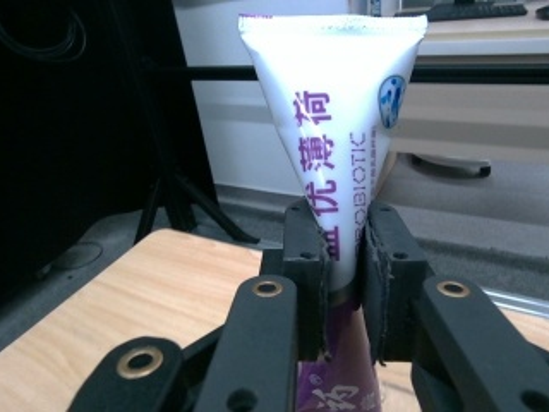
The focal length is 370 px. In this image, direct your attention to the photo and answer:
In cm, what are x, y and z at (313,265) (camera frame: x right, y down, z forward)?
(0.8, 1.2, 7.5)

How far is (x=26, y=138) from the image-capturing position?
4.268 feet

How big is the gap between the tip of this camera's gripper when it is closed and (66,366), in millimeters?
446

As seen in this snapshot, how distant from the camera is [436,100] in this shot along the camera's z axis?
1223mm

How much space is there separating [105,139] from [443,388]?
1.65 m

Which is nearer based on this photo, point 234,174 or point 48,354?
point 48,354

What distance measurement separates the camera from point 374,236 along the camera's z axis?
0.279ft

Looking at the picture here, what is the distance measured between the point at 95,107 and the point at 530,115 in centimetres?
151.8

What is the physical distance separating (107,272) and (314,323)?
559 millimetres

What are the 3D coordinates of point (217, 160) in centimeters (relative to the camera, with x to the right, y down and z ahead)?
(-27.8, -22.4, 187.0)

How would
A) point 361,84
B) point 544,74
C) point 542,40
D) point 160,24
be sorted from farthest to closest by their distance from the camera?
1. point 160,24
2. point 542,40
3. point 544,74
4. point 361,84

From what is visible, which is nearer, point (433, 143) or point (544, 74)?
point (544, 74)

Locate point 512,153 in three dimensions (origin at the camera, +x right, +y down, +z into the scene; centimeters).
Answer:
(79.6, -17.5, 118.3)

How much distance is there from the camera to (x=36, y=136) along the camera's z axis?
4.349 ft

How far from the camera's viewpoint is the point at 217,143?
180.7cm

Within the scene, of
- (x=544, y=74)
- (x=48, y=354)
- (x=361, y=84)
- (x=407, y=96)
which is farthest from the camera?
(x=407, y=96)

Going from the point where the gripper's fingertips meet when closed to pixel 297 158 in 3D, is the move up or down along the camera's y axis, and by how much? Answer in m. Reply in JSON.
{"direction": "up", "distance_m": 0.017}

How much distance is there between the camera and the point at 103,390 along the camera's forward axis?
0.173ft

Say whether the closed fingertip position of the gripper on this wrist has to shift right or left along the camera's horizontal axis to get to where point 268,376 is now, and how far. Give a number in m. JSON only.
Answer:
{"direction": "left", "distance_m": 0.019}

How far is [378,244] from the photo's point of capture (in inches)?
3.20

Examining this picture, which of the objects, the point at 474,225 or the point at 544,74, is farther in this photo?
the point at 474,225

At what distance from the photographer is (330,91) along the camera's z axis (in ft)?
0.25

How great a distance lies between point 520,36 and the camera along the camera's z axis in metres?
1.00

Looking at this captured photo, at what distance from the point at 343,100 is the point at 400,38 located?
18mm

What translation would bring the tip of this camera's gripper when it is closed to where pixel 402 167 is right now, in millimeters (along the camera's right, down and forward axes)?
(664, -212, 1824)

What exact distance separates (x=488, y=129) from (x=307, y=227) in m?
1.33

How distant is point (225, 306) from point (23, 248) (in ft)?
4.10
